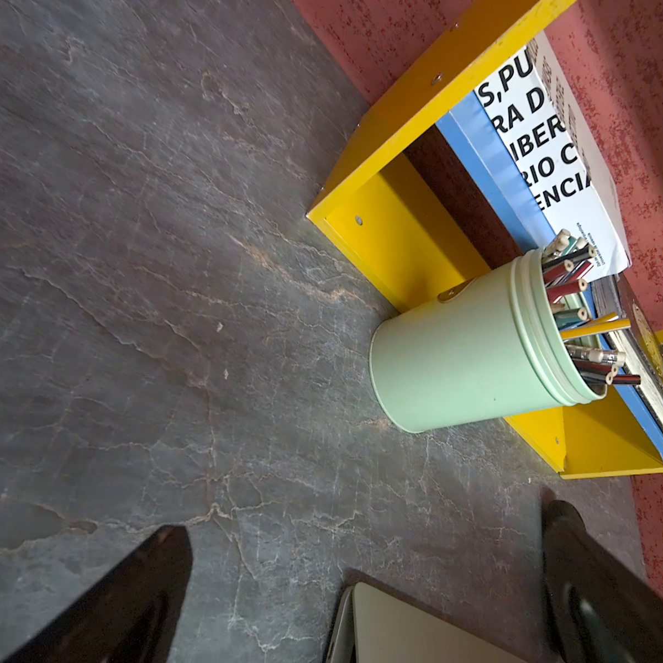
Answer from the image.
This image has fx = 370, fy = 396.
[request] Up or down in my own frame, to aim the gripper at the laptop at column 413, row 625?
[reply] down
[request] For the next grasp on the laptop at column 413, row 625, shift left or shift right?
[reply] right
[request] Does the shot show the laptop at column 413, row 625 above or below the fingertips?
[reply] below
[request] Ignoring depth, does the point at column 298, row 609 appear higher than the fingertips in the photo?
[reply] no
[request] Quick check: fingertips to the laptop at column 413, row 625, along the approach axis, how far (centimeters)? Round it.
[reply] 9
